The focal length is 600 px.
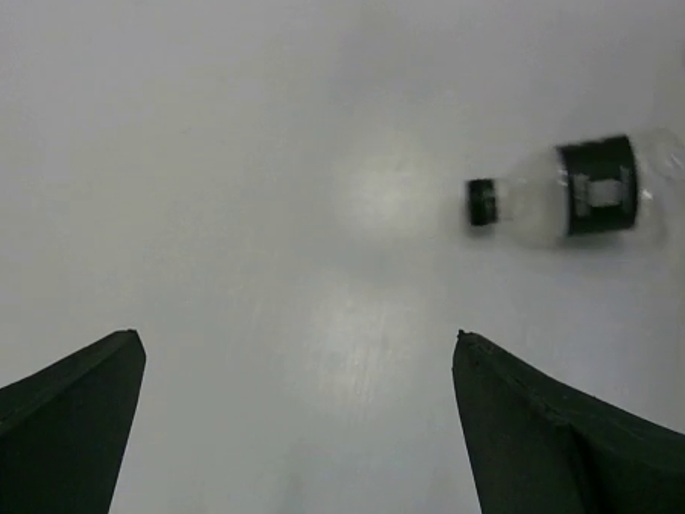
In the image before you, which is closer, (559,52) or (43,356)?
(43,356)

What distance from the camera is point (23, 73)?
496 millimetres

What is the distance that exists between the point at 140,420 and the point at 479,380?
0.332 meters

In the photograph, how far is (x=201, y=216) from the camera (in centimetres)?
44.4

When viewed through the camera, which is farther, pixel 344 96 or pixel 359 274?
pixel 344 96

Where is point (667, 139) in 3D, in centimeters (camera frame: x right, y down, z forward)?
(20.0, -7.2, 37.5)

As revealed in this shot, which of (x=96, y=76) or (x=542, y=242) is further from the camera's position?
(x=96, y=76)

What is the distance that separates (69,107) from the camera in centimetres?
48.3

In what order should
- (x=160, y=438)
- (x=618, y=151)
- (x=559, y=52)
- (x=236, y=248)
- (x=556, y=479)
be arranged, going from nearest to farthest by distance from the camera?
(x=556, y=479)
(x=618, y=151)
(x=160, y=438)
(x=236, y=248)
(x=559, y=52)

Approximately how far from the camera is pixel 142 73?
0.487 m

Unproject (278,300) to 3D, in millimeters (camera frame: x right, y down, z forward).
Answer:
(-45, 31, 420)

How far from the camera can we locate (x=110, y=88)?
1.591 feet

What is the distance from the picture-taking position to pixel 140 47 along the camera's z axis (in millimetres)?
495

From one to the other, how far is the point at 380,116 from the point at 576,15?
174mm

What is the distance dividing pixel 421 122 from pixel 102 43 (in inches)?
10.95

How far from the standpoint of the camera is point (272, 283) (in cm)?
42.5

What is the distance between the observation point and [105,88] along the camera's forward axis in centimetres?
48.5

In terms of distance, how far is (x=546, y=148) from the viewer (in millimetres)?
442

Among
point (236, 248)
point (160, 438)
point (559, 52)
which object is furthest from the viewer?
point (559, 52)

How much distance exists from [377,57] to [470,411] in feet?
1.278

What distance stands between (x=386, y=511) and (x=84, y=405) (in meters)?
0.303

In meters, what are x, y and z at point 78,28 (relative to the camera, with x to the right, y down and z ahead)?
(-0.228, -0.197, 0.506)

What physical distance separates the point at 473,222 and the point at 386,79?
0.141 meters
